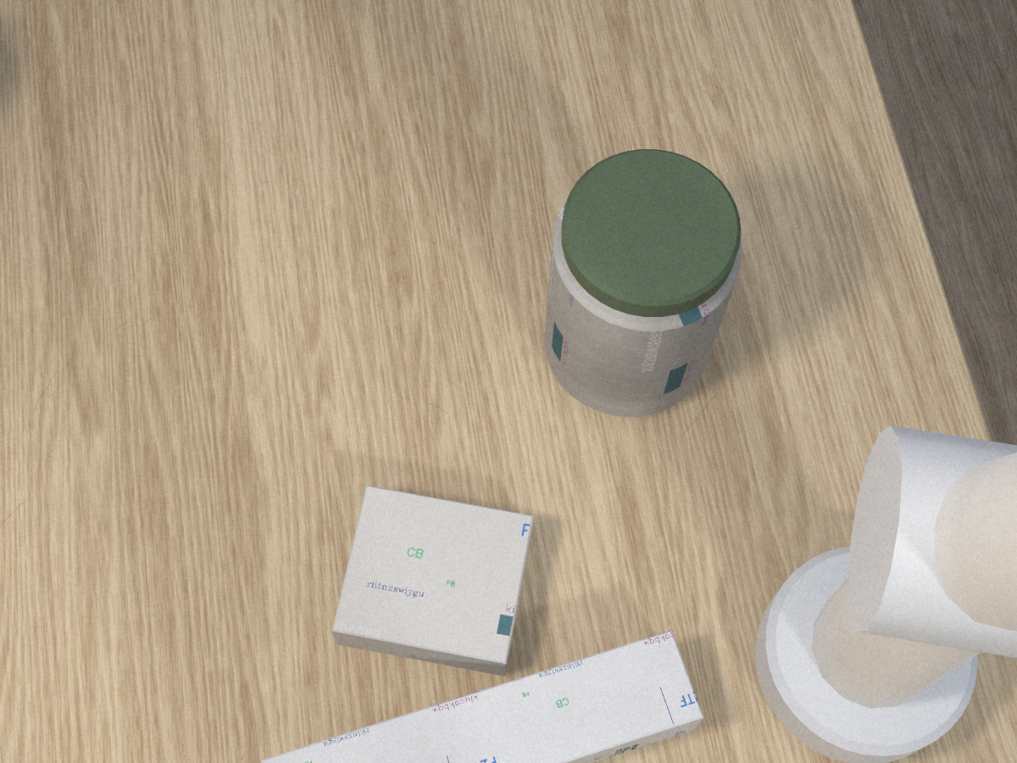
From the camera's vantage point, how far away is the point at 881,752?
633 millimetres

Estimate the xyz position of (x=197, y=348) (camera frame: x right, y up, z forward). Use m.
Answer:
(-0.161, 0.017, 0.740)

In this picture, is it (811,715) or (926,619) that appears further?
(811,715)

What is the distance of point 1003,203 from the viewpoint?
1839 mm

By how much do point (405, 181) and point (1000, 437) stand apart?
3.767 ft

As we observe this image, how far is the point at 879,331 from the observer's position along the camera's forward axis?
0.749 meters

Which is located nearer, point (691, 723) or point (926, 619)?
point (926, 619)

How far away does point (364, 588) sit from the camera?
2.170ft

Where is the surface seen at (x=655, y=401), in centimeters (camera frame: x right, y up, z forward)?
(7.3, -1.0, 70.6)

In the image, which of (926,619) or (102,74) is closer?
(926,619)

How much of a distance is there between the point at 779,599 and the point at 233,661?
0.258m

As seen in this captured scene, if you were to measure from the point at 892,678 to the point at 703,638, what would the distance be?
0.388ft

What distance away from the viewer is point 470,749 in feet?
2.064

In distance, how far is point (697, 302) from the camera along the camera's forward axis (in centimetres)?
62.0

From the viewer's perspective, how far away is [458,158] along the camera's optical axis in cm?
78.7

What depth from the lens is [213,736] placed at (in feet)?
2.178

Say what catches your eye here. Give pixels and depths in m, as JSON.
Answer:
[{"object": "box", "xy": [434, 580], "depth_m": 0.663}]
